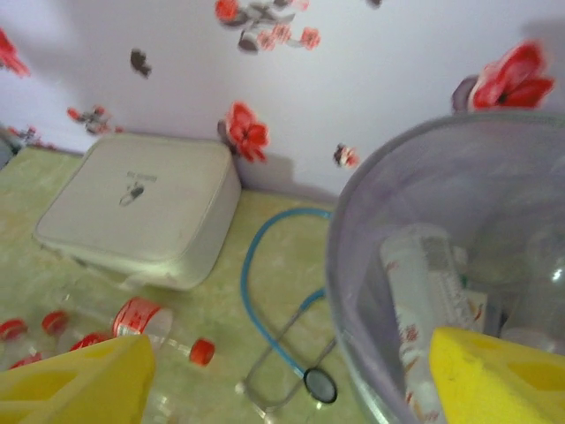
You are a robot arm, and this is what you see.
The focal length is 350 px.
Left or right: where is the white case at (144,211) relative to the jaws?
left
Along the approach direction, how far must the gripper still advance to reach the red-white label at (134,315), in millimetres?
roughly 267mm
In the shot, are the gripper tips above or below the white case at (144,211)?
below
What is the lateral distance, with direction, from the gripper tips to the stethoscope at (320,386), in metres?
0.040m to the right
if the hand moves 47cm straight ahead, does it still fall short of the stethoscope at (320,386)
no
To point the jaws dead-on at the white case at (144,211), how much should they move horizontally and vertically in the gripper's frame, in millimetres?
202mm to the left, then 131mm down
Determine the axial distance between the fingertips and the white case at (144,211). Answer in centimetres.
roughly 37.4cm
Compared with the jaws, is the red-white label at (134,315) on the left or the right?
left
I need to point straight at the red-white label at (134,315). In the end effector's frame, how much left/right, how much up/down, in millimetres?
191mm to the left, then 226mm down
